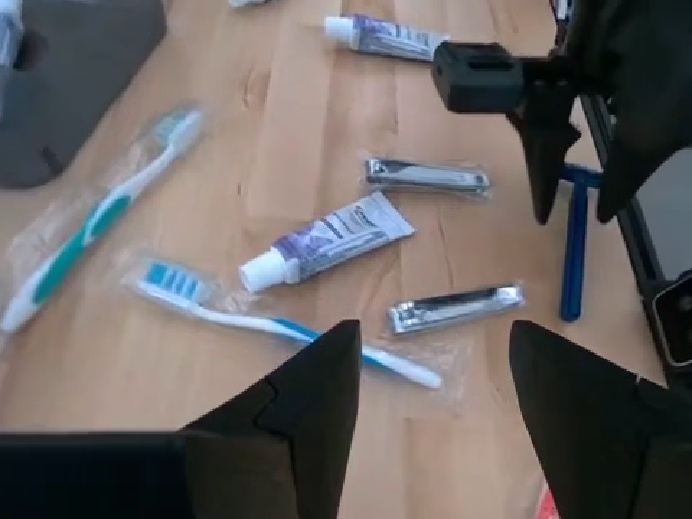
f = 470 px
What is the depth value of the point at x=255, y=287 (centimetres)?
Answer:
24.3
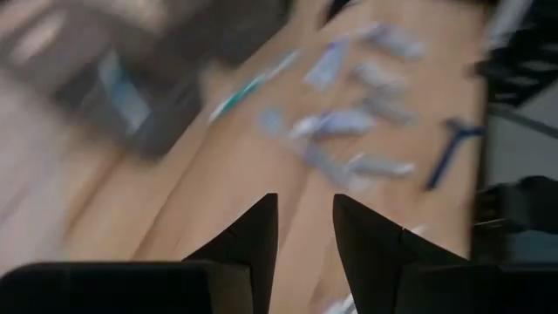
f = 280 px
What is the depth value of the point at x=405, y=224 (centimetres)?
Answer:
33.0
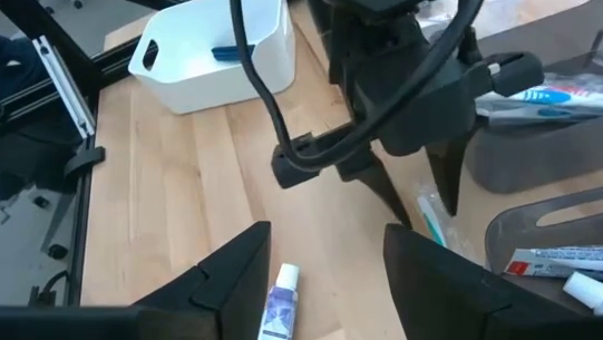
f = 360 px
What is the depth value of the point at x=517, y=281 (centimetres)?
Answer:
25.5
